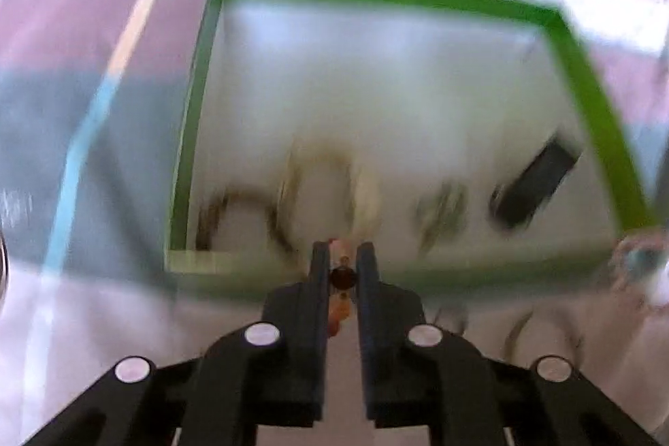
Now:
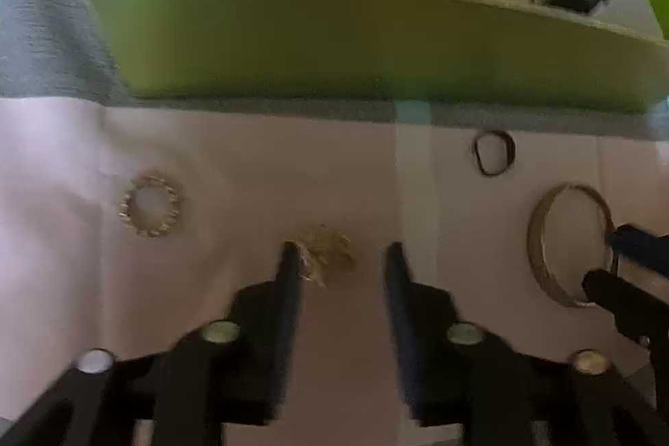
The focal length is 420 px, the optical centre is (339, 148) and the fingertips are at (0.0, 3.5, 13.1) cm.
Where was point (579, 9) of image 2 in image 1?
[525, 215]
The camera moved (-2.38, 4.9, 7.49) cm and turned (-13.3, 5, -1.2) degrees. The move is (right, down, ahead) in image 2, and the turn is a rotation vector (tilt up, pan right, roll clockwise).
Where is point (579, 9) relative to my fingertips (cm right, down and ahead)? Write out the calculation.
Match in image 1: (525, 215)
Lens distortion: too large to triangulate
Depth by eye ≈ 17.4 cm
Right of the camera ≈ 11.8 cm
Down from the camera ≈ -6.8 cm
From the fingertips = (right, down, depth) - fingertips = (11.8, -6.8, 17.4) - (0.0, 3.5, 13.1) = (11.8, -10.3, 4.3) cm
Between the fingers? no
